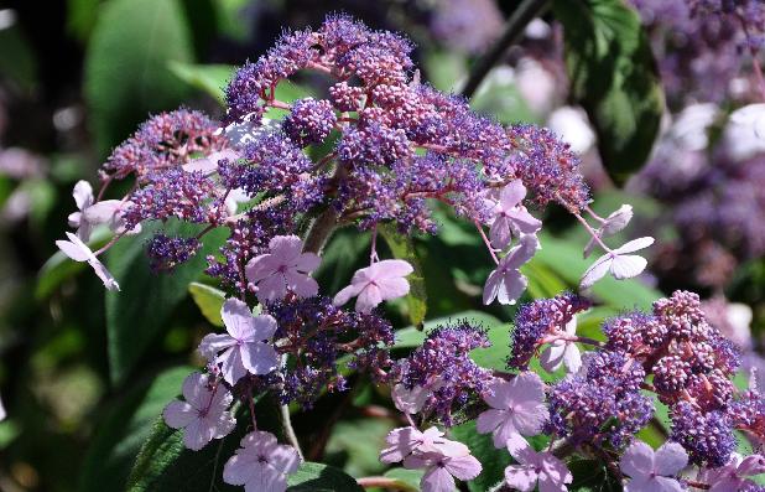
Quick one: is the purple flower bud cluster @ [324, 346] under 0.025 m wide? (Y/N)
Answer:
N
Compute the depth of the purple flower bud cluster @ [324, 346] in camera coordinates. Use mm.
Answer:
604 mm or so.
